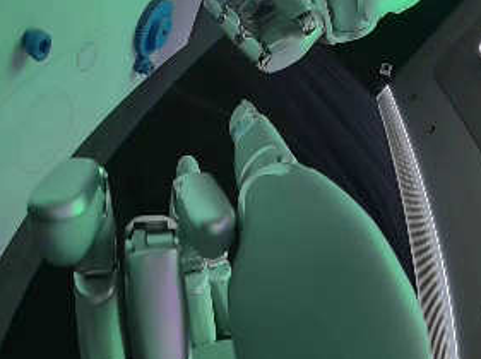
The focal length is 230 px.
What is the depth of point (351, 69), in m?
2.81
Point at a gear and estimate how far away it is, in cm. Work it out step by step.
Location: (153, 24)
Edges: (140, 55), (167, 0)
Span in the image = √((167 - 140)² + (55 - 0)²) = 61 px
True span ≈ 5.9 cm
Depth = focal length · true span / span in the image = 230 · 5.9 / 61 = 22.2 cm
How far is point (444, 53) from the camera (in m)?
1.82
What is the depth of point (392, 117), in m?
2.37
